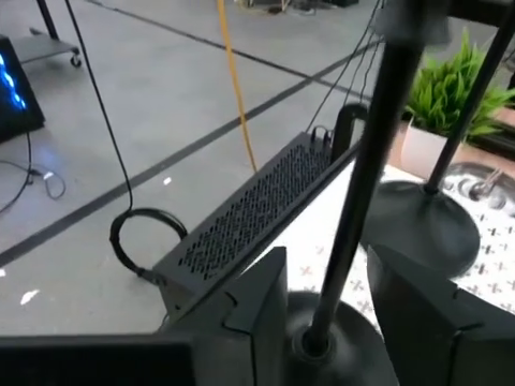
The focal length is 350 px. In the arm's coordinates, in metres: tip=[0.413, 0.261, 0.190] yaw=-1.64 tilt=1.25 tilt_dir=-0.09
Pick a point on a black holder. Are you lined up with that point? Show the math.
Black holder: pixel (420, 223)
Where the gripper would land if it went straight down: (313, 315)
Offset right in the picture ≈ 0.056 m
Offset up in the picture ≈ 0.054 m
Picture right, in the arm's axes = (cos(yaw), sin(yaw)) = (cos(-1.64), sin(-1.64)) = (-0.069, -0.998)
Picture up, in the arm's axes = (-sin(yaw), cos(yaw)) = (0.998, -0.069)
Move = offset right * picture right + offset up * picture up = 0.056 * (-0.069, -0.998) + 0.054 * (0.998, -0.069) = (0.050, -0.060) m
New position = tip + move = (0.413, 0.261) + (0.050, -0.060) = (0.463, 0.201) m
Distance to move = sqrt(0.050^2 + (-0.060)^2) = 0.078 m
Lined up (within 0.02 m)? 0.078 >= 0.02, so no
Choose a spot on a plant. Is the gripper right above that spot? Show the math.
Plant: pixel (445, 79)
Where the gripper would land if it went straight down: (313, 315)
Offset right in the picture ≈ 0.158 m
Offset up in the picture ≈ 0.300 m
Picture right, in the arm's axes = (cos(yaw), sin(yaw)) = (cos(-1.64), sin(-1.64)) = (-0.069, -0.998)
Picture up, in the arm's axes = (-sin(yaw), cos(yaw)) = (0.998, -0.069)
Move = offset right * picture right + offset up * picture up = 0.158 * (-0.069, -0.998) + 0.300 * (0.998, -0.069) = (0.288, -0.178) m
New position = tip + move = (0.413, 0.261) + (0.288, -0.178) = (0.701, 0.083) m
Distance to move = sqrt(0.288^2 + (-0.178)^2) = 0.339 m
Lined up (within 0.02 m)? 0.339 >= 0.02, so no
